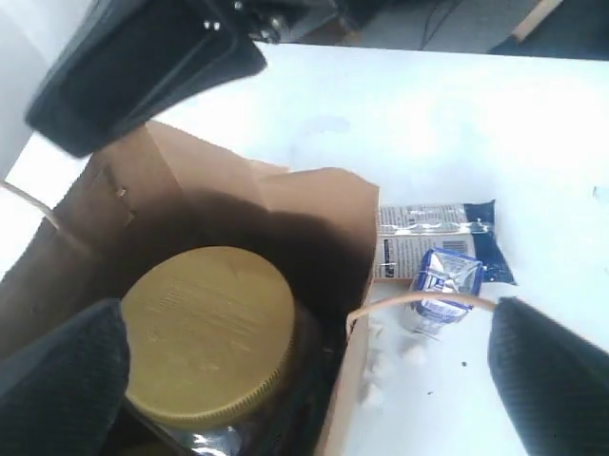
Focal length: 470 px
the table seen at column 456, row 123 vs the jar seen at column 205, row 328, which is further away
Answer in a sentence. Ranking the table seen at column 456, row 123 and the jar seen at column 205, row 328 by depth, the farther comes out as the table.
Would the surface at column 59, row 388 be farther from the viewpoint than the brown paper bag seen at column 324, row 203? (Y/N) N
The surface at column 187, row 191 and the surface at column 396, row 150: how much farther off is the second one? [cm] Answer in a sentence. With the surface at column 187, row 191 set to zero depth, the surface at column 396, row 150 sits at 26.9 cm.
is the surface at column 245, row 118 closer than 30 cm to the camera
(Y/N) N
